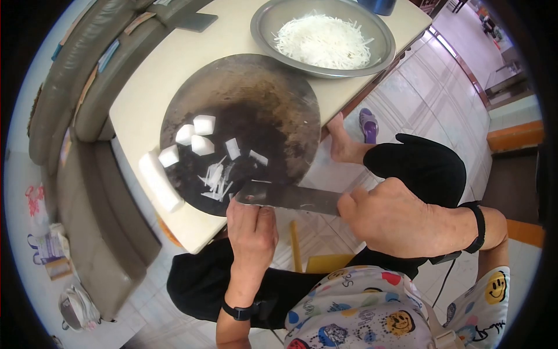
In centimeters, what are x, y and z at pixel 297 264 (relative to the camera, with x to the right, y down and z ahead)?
(6.5, 26.5, 54.9)

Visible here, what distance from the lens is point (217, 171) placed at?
0.927 ft

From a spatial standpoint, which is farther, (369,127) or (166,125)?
(369,127)

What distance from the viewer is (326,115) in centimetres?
30.6

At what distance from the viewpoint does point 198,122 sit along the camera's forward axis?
10.73 inches

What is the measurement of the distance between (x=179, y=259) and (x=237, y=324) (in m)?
0.21

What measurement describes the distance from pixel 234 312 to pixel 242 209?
0.654ft

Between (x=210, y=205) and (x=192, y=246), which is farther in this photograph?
(x=192, y=246)

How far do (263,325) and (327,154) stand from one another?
2.243 ft

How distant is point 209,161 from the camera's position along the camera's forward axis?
28.8 centimetres

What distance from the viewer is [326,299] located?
0.942 feet

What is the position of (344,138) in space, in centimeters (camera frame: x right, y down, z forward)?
(22.3, -15.2, 55.4)

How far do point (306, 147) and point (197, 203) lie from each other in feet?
0.68

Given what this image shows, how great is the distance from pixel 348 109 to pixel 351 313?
66.1 cm

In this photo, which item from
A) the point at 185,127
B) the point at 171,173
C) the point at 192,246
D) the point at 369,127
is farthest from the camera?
the point at 369,127

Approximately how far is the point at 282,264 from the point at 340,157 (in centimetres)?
54.1

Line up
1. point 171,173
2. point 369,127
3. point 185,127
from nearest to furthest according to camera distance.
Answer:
point 185,127, point 171,173, point 369,127

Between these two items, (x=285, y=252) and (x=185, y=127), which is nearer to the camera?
(x=185, y=127)

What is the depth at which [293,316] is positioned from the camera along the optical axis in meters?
0.31

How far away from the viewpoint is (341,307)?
0.871 feet

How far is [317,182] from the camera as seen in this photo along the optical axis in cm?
76.4

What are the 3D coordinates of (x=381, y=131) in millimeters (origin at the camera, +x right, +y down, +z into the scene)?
(495, -249, 727)

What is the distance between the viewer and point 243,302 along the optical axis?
0.839 ft
